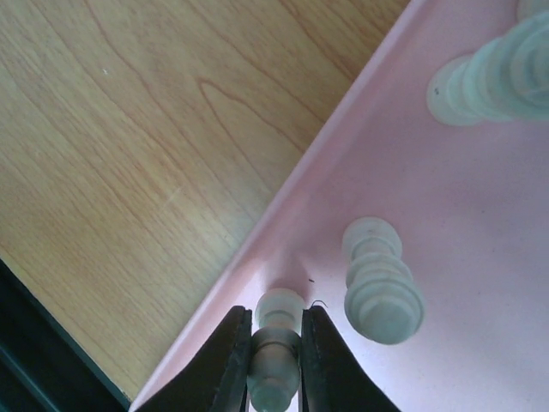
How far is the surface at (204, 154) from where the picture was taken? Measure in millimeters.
117 mm.
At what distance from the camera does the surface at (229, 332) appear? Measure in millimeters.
71 mm.
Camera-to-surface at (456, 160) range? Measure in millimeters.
98 mm.
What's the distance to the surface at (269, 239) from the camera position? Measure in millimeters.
114 mm.
